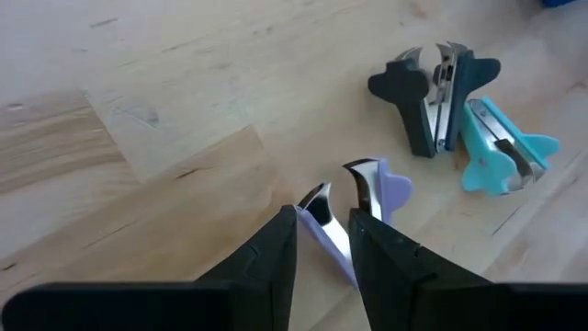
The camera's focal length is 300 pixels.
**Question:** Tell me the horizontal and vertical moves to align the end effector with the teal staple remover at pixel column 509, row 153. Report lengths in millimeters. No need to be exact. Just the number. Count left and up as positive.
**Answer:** [-106, 8]

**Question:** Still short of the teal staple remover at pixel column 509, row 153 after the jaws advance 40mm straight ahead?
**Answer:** Yes

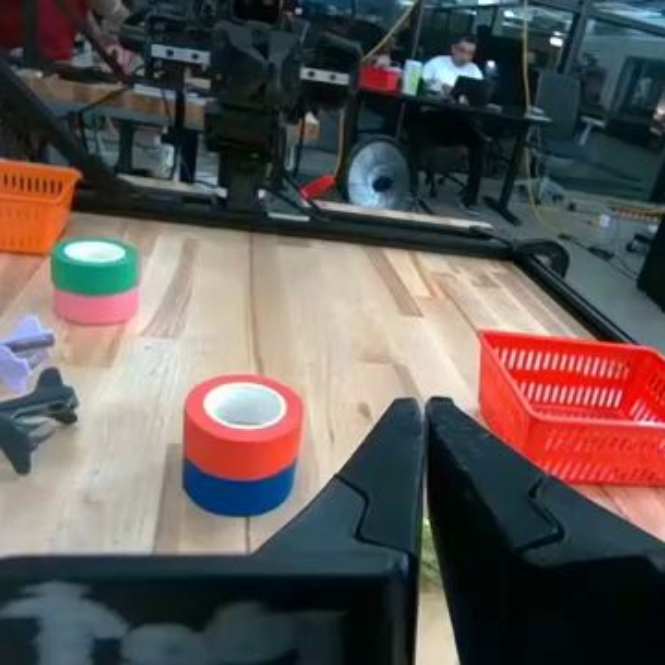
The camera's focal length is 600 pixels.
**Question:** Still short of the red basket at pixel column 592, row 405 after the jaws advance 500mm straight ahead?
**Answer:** No

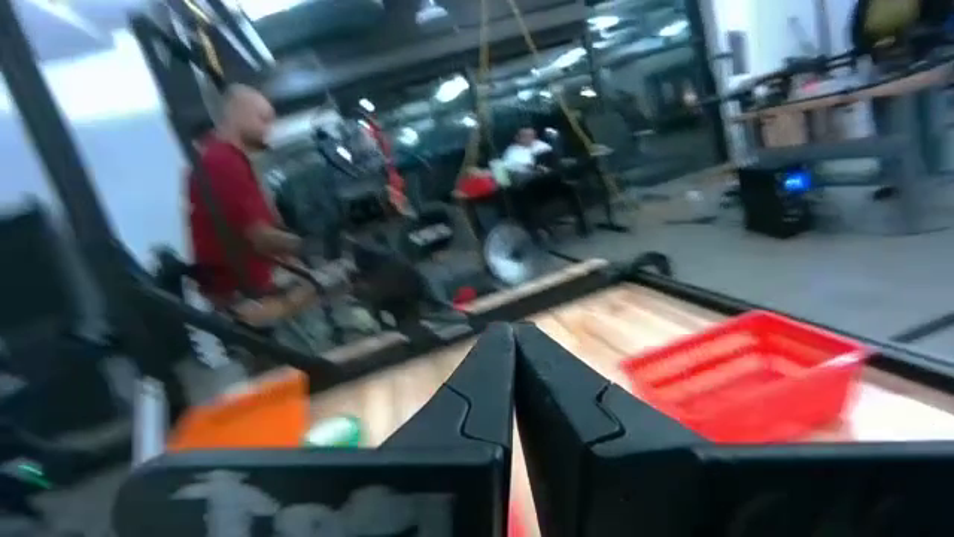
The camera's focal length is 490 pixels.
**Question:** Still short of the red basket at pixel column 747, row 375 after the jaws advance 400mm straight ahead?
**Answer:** No

